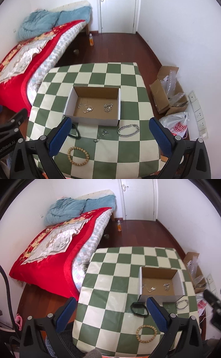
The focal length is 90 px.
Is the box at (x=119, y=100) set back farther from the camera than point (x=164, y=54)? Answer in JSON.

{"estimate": false}

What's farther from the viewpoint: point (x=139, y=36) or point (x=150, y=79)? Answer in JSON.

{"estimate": "point (x=139, y=36)"}

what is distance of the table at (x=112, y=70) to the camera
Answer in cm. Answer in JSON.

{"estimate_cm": 49.5}

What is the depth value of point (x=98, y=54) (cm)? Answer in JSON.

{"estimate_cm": 139.0}

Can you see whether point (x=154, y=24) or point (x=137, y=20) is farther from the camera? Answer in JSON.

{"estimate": "point (x=137, y=20)"}

